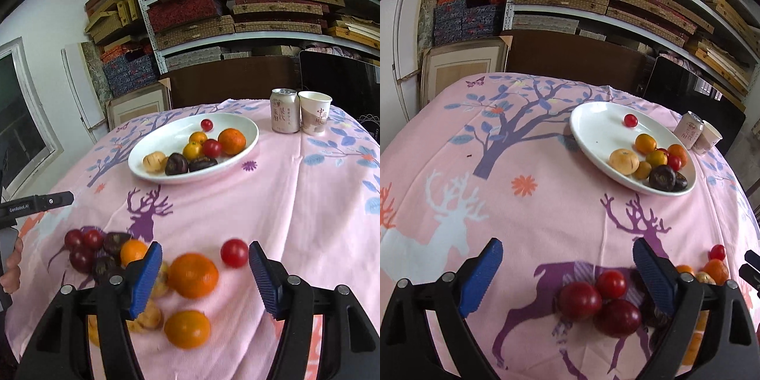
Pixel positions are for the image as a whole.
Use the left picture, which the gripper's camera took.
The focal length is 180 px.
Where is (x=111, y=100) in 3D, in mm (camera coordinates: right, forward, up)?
(-691, 1322, 781)

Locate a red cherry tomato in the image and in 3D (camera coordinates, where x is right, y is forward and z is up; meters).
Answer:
(234, 253), at (0.040, 0.154, -0.058)

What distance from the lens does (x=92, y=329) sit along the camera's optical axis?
11.4cm

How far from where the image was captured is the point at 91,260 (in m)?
0.204

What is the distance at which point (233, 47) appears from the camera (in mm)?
966

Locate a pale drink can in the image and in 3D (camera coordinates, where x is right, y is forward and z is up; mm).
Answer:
(285, 111), at (184, 295, 159)

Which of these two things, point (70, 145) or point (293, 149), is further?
point (70, 145)

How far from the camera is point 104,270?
18.0 cm

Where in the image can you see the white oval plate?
[250,141]

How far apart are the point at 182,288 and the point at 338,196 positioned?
0.216 metres

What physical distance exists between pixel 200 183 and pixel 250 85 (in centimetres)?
97.1

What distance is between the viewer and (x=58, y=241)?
273mm

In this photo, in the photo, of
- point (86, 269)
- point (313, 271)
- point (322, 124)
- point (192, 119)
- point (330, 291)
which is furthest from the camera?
point (192, 119)

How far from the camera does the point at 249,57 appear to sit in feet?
2.690

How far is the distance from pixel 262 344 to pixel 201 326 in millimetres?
57

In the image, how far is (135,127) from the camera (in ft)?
1.977

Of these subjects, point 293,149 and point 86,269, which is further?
point 293,149

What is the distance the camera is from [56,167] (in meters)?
1.106

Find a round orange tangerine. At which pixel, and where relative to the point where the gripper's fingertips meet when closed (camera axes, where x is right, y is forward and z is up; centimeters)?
[193, 275], offset (-1.1, 1.2, -2.8)

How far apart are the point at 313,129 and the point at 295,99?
0.235ft

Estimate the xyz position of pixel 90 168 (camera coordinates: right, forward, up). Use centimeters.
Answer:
(-28.5, 45.7, 6.2)
